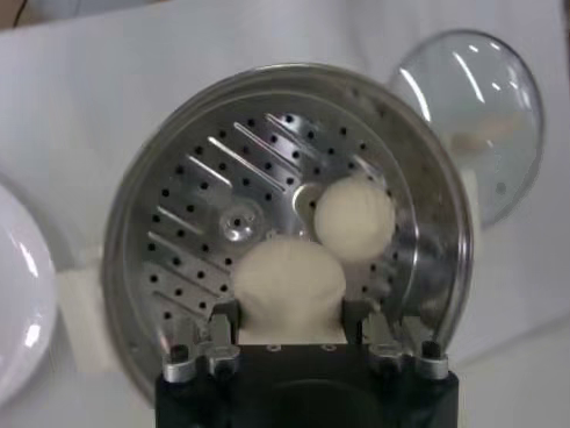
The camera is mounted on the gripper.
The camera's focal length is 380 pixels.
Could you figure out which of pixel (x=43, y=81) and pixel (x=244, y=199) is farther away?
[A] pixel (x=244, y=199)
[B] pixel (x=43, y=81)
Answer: [B] pixel (x=43, y=81)
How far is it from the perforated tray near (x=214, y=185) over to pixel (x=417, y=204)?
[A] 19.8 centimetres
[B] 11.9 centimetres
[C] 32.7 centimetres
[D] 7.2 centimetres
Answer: [A] 19.8 centimetres
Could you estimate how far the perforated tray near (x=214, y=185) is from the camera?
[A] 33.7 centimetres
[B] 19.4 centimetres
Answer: [A] 33.7 centimetres
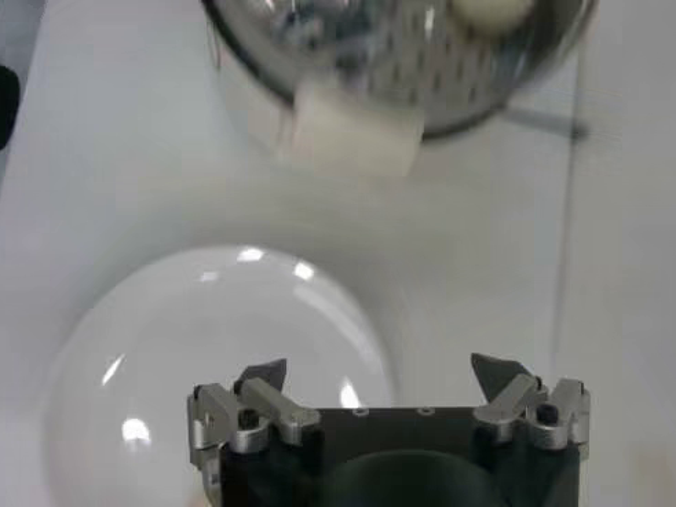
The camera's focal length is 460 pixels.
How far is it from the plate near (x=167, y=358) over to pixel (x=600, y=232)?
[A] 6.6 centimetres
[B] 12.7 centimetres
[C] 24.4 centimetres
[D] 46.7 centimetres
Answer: [D] 46.7 centimetres
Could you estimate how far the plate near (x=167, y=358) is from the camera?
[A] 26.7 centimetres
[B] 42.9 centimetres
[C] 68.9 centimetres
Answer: [B] 42.9 centimetres
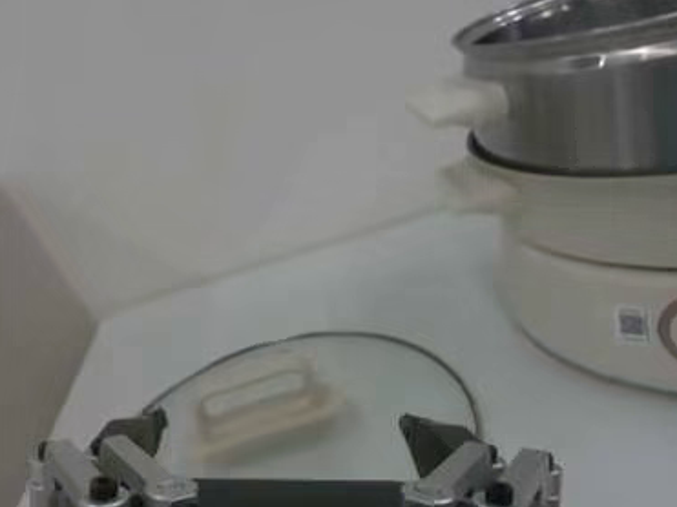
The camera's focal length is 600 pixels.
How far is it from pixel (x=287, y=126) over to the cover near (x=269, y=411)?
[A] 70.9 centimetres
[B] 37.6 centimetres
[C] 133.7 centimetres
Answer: [B] 37.6 centimetres
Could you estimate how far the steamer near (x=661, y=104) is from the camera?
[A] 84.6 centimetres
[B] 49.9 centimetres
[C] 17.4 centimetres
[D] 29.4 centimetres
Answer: [D] 29.4 centimetres
